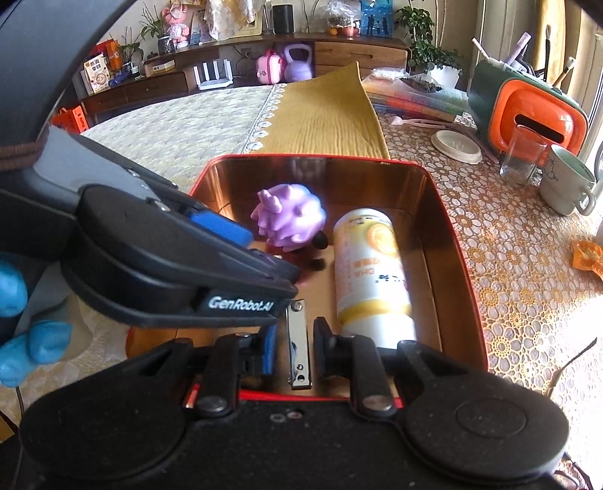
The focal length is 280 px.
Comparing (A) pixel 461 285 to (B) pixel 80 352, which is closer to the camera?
(A) pixel 461 285

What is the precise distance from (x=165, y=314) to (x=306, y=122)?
40.1cm

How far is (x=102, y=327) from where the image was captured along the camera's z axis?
0.632 ft

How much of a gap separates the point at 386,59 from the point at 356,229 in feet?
4.902

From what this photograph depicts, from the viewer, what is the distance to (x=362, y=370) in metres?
0.071

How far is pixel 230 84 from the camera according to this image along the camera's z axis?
155.2 centimetres

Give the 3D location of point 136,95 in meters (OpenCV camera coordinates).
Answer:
(-1.175, -1.191, 1.572)

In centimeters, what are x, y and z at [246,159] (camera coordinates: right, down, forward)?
(-4.0, -8.1, 22.0)

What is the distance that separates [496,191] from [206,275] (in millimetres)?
368

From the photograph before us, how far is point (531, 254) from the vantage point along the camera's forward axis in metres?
0.222

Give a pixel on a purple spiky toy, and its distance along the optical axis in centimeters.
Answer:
(290, 221), 18.8 centimeters

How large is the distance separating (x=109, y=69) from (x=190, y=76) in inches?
38.77

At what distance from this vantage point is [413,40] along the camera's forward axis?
1125 millimetres

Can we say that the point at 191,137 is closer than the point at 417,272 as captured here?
No

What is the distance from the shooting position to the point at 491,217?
0.846 feet

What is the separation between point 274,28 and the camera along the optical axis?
52.83 inches

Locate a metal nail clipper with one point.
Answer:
(298, 347)

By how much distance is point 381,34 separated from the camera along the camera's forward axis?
1.251 m

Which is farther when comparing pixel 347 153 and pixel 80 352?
pixel 347 153
